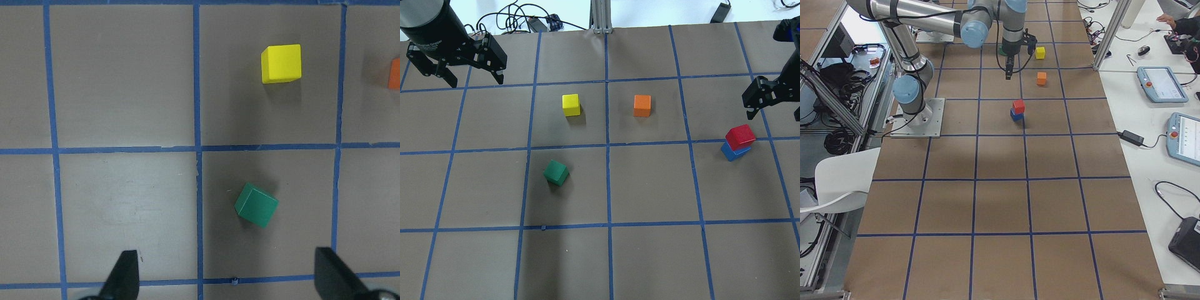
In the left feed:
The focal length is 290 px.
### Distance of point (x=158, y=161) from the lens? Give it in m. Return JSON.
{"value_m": 0.492}

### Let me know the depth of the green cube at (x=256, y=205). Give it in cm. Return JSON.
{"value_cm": 45.5}

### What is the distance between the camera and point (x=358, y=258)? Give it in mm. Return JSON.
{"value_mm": 524}

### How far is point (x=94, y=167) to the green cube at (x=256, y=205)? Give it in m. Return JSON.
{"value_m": 0.275}

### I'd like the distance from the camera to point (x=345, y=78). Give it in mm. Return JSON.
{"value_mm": 488}

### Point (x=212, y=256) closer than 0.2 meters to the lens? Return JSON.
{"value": false}

